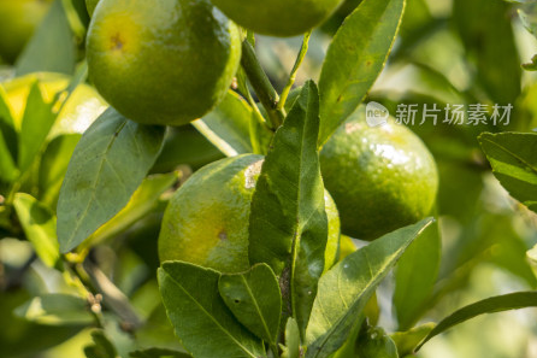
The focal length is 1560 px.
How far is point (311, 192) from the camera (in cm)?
49.3
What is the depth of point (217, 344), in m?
0.50
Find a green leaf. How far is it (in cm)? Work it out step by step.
Position in the image: (293, 209)
Edge pixels: (302, 334), (310, 81)
Apparent span = √((310 − 302)² + (334 − 81)²) = 253 px
Physical span ≈ 8.0 cm
Depth = focal length × physical span ÷ apparent span = 1560 × 8.0 ÷ 253 = 49.3 cm
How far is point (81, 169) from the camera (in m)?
0.50
